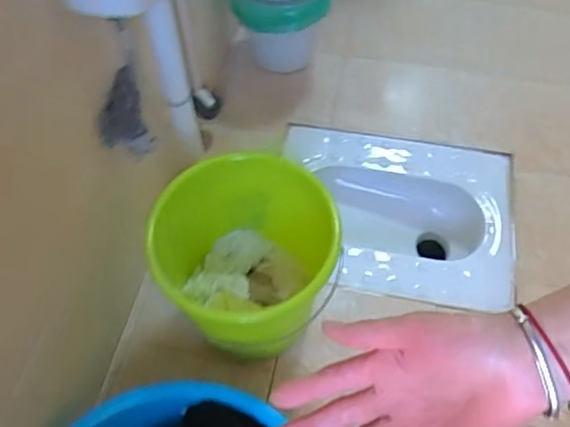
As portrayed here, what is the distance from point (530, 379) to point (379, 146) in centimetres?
110.2

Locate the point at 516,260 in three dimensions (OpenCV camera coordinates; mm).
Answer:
(505, 103, 1211)

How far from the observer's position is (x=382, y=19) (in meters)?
1.63

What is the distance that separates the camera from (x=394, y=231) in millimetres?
1413

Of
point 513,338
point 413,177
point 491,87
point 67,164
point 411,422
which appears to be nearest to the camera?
point 513,338

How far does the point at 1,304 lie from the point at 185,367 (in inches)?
14.98

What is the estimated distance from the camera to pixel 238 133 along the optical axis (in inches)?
54.78

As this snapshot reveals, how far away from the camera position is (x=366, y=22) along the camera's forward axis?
162.7 cm

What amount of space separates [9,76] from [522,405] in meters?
0.69

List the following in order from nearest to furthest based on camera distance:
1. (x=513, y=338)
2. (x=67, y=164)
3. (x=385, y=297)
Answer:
(x=513, y=338) < (x=67, y=164) < (x=385, y=297)

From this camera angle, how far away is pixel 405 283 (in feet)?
3.88

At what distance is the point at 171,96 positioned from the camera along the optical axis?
40.87 inches

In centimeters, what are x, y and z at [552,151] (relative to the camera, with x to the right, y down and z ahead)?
(67.1, -15.6, 139.4)

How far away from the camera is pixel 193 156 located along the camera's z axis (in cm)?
110.2

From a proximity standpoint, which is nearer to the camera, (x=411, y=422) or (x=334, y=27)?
(x=411, y=422)

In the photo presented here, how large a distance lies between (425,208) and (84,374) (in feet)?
2.85

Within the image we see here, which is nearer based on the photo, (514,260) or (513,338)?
(513,338)

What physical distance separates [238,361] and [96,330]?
278mm

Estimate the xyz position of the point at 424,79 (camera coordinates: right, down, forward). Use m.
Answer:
(0.396, -0.380, 1.583)

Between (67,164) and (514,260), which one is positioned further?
(514,260)

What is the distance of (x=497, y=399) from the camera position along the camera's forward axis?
12.63 inches

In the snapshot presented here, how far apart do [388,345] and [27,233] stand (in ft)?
2.17

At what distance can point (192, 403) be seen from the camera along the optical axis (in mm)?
883
